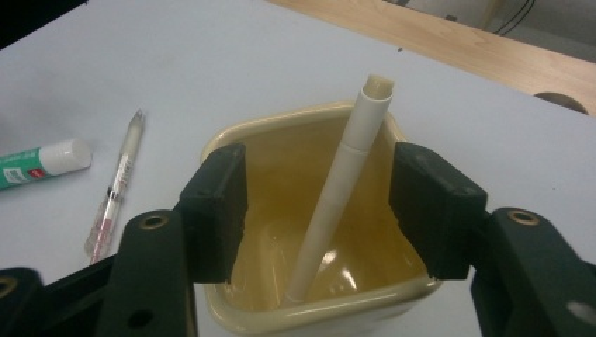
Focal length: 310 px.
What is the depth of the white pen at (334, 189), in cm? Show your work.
Actual size: about 1.3 cm
Opposite edges: (323, 185), (350, 196)
Size in pixels = sqrt((350 - 323)^2 + (196 - 185)^2) = 29 px
Distance = focal length * actual size / size in pixels = 310 * 1.3 / 29 = 13.9 cm
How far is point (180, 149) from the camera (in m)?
0.262
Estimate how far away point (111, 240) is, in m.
0.223
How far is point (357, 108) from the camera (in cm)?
11.9
